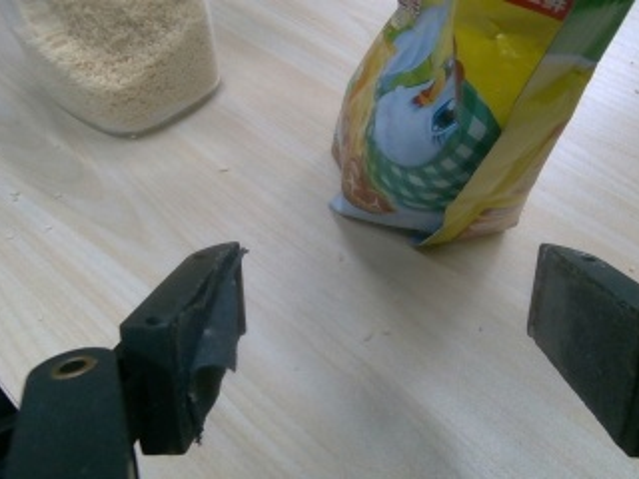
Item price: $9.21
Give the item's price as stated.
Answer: $9.21
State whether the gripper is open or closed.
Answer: The gripper is open.
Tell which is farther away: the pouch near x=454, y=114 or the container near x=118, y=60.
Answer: the container
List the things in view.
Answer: A colourful snack-style bag, a clear container of pale grains, and two gripper fingers are visible on or above a light wood-grain surface.
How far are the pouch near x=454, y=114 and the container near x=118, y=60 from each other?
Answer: 15.1 cm
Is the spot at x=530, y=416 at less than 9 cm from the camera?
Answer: no
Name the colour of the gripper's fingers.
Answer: Black
